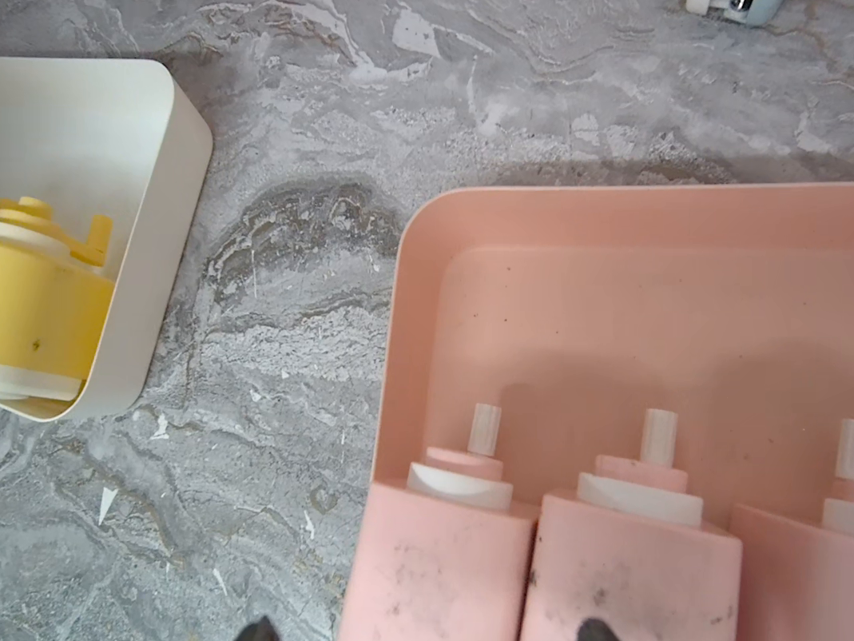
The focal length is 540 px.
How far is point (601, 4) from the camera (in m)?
0.263
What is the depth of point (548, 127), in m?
0.260
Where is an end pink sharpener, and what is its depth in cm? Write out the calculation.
Location: (431, 574)
Edge pixels: (354, 560), (525, 586)
Span in pixels = √((525 − 354)² + (586 − 560)²) = 173 px
Real span ≈ 5.2 cm
Depth = focal length × real span / span in pixels = 540 × 5.2 / 173 = 16.2 cm
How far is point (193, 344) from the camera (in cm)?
29.7
